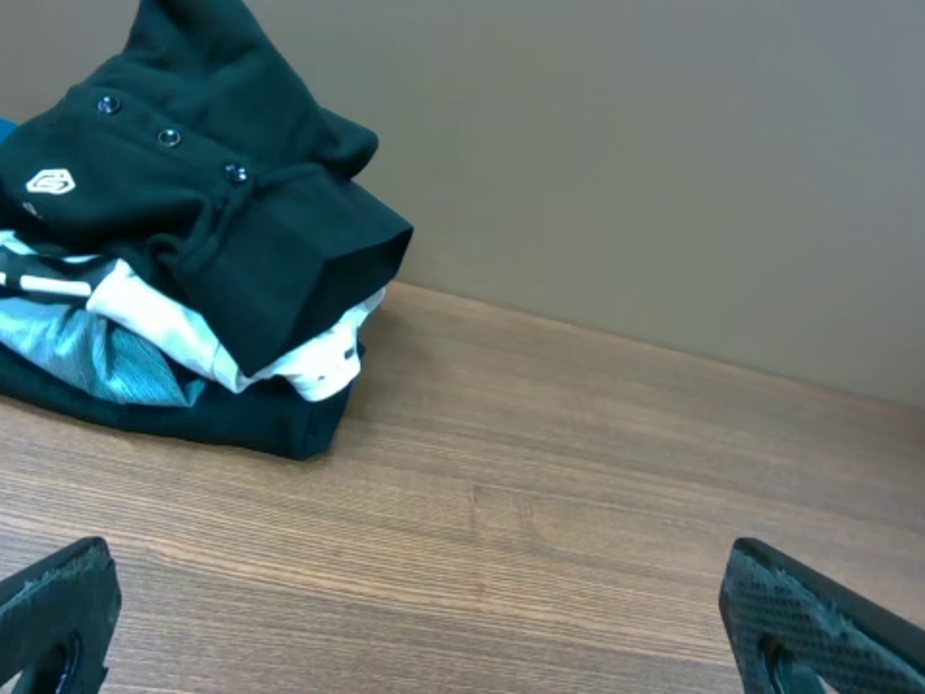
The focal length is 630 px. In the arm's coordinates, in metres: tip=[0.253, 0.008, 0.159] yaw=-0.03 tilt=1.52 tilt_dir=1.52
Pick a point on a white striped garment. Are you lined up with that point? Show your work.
White striped garment: pixel (164, 309)
Spot straight below the gripper: below the image
Error right in the image ≈ -0.110 m
Error up in the image ≈ 0.219 m
Image right, in the arm's axes = (cos(yaw), sin(yaw)) = (cos(-0.03), sin(-0.03)) = (1.000, -0.030)
Image up, in the arm's axes = (-sin(yaw), cos(yaw)) = (0.030, 1.000)
Move = error right × image right + error up × image up = -0.110 × (1.000, -0.030) + 0.219 × (0.030, 1.000) = (-0.103, 0.222) m
Goal = tip + move = (0.253, 0.008) + (-0.103, 0.222) = (0.150, 0.230) m
Length of the move = √((-0.103)² + 0.222²) = 0.245 m
Lined up (within 0.02 m)? 0.245 ≥ 0.02, so no
